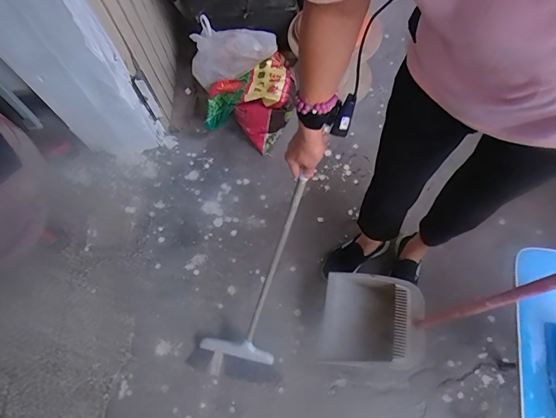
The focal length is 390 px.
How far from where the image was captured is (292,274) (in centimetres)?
131.3

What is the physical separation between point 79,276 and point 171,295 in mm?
327

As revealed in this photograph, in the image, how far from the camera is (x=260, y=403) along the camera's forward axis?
1169 mm

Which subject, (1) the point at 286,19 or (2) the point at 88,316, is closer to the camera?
(2) the point at 88,316

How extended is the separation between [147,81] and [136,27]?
0.181 meters

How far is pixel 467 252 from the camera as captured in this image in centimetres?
132.9

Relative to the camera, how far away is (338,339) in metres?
1.120

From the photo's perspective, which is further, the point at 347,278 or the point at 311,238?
the point at 311,238

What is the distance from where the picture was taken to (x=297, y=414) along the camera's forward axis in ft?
3.787

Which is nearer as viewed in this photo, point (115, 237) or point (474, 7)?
point (474, 7)

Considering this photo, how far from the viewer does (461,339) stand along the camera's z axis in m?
1.190

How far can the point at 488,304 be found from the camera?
0.713 m

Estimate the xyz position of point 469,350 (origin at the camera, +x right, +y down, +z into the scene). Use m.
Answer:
(0.579, 0.429, 1.177)

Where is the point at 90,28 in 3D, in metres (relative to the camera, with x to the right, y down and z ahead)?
(-0.506, -0.487, 1.056)

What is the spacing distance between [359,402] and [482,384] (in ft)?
1.186

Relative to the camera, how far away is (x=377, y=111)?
153.9 cm

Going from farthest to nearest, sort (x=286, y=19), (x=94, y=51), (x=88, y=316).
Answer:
(x=286, y=19) > (x=88, y=316) > (x=94, y=51)

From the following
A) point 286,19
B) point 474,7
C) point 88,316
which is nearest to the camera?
point 474,7

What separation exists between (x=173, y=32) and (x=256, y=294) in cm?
115.5

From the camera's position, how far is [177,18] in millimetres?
1684

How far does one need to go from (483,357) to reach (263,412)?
2.230 feet

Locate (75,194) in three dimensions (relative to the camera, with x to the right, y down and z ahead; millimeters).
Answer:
(-716, -51, 1384)

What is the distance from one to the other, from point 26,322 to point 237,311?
692 mm
